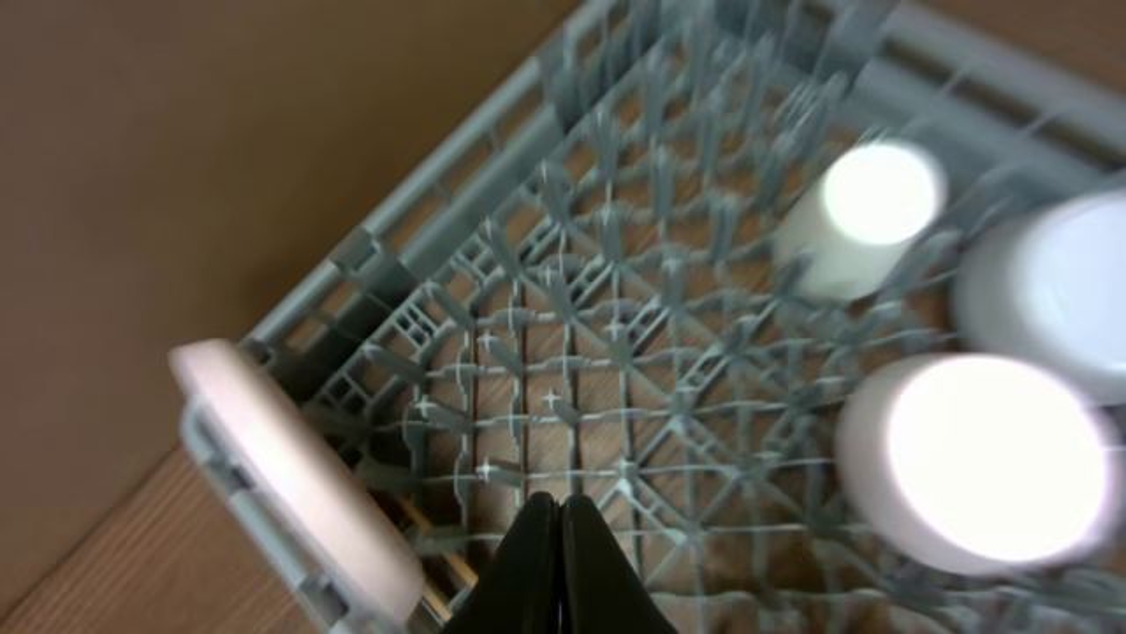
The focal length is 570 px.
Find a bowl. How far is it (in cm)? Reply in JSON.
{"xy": [986, 460], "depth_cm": 27.0}
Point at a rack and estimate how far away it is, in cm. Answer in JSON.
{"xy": [616, 354], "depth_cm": 39.9}
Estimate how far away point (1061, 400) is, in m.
0.271
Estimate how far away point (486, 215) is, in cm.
43.2
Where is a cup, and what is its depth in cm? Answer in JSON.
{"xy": [862, 219], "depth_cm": 29.7}
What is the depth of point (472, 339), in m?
0.423
